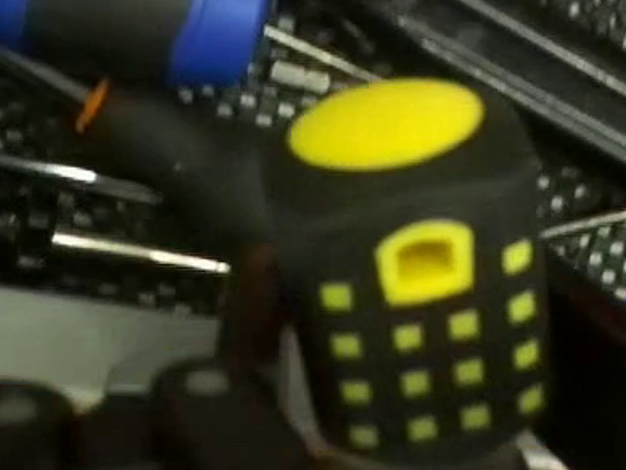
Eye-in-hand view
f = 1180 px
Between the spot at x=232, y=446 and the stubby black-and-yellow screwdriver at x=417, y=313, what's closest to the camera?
spot at x=232, y=446
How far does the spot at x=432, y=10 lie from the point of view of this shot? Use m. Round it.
0.24
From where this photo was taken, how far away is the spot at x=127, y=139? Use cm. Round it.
24
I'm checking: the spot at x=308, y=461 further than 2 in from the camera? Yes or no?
Yes
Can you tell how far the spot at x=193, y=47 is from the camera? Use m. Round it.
0.23
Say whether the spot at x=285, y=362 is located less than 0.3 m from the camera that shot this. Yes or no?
Yes
